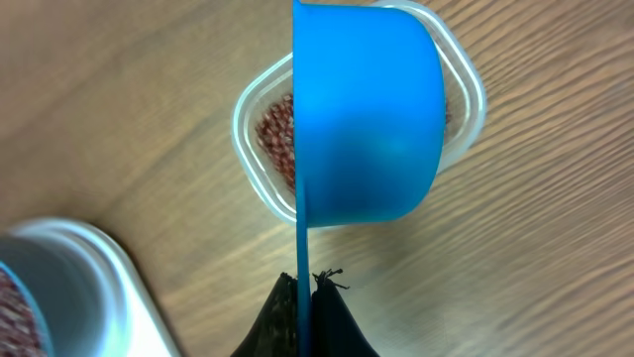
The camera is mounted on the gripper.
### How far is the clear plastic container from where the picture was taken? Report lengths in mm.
205

